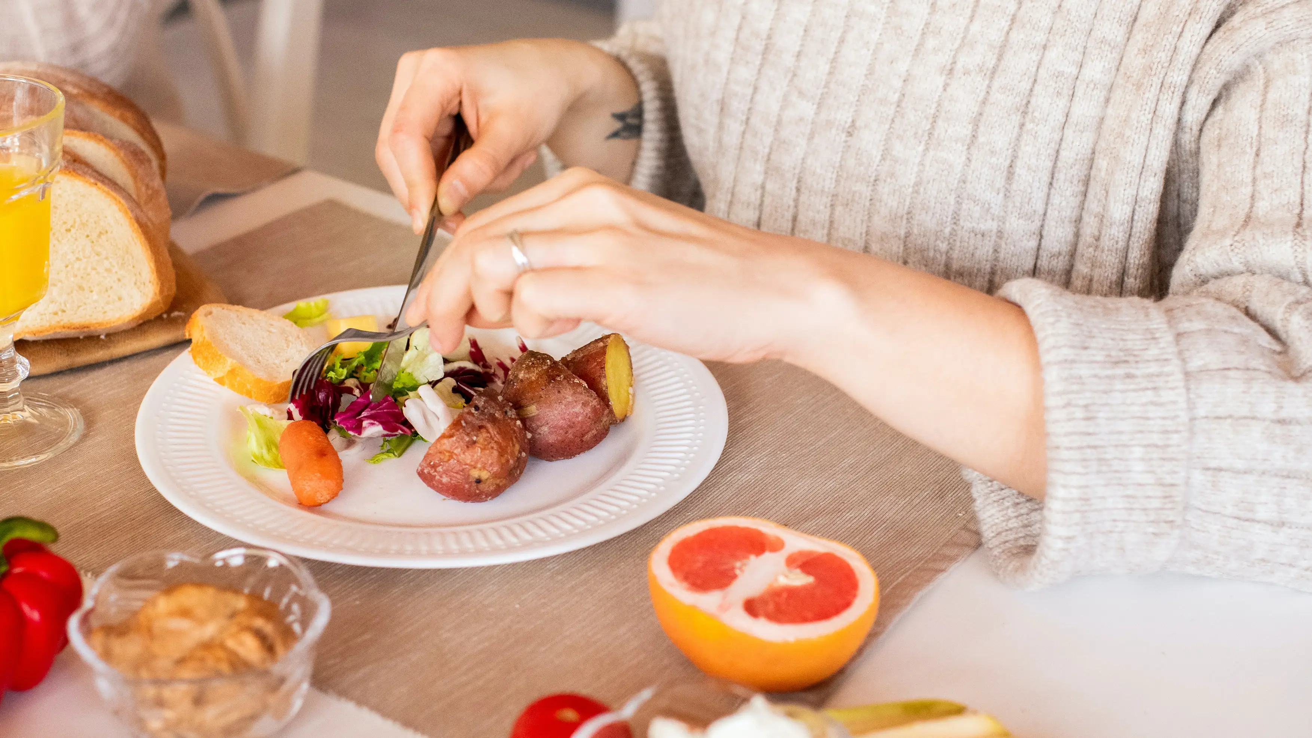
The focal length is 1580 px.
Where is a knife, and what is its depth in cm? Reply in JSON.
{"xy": [416, 273], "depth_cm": 79.4}
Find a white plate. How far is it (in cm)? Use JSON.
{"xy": [404, 501], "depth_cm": 72.7}
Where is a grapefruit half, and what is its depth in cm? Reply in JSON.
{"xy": [762, 602], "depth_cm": 60.7}
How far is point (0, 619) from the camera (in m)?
0.585
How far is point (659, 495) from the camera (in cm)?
71.6
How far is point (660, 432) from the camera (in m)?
0.772
